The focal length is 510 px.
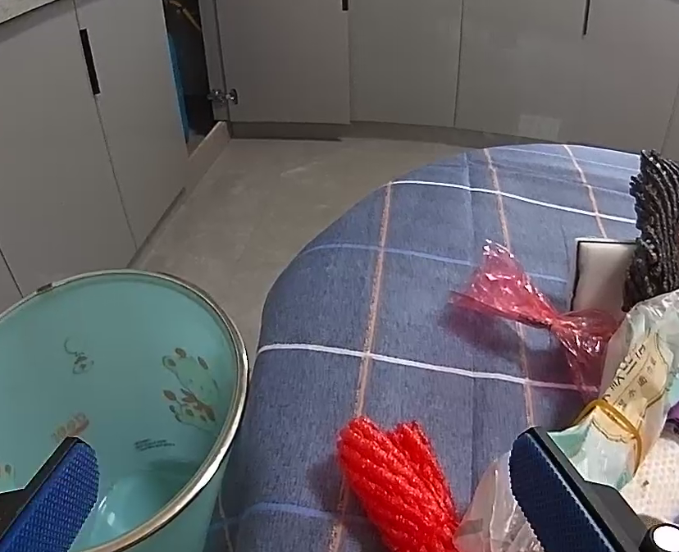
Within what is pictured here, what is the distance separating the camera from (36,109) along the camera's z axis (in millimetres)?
762

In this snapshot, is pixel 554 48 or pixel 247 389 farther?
pixel 554 48

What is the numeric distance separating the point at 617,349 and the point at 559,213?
0.652ft

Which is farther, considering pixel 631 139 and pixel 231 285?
pixel 631 139

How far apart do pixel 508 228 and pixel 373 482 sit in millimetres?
245

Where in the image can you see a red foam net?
(429,545)

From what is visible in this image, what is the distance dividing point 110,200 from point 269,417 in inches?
39.29

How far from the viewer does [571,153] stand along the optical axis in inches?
18.25

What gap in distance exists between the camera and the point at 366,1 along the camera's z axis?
150.4 cm

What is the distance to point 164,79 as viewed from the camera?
1254mm

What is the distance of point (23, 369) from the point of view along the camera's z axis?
332mm

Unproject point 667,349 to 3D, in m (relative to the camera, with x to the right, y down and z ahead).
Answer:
(0.141, 0.030, 0.182)

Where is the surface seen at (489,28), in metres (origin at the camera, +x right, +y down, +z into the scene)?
(0.516, -0.828, 1.506)

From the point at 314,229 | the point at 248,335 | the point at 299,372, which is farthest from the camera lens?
the point at 314,229

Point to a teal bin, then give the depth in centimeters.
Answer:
[93,413], 40.1 centimeters

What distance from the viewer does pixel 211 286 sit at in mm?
1242

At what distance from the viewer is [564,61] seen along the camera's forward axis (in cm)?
152.6

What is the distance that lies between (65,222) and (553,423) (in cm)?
95.4

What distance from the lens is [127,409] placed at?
1.379 feet
